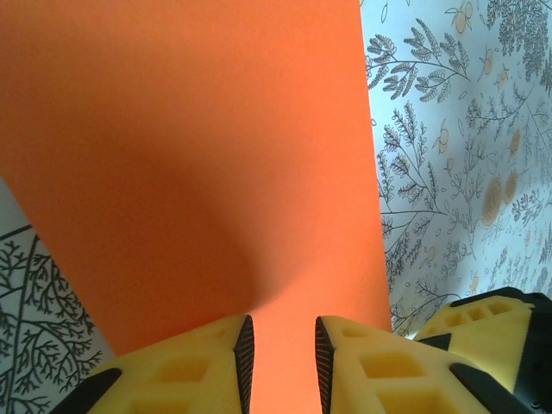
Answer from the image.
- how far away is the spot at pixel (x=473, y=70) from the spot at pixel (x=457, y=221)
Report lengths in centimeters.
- approx 9.4 cm
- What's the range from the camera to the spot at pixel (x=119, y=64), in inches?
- Depth: 3.0 in.
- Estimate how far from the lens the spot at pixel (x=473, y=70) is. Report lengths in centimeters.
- About 19.7 cm.
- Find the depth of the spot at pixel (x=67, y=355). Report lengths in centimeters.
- 8.1 cm, roughly.
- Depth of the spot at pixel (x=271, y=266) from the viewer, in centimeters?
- It's 11.4 cm away.
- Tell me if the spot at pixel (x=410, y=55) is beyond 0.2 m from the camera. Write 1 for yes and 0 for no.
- 0
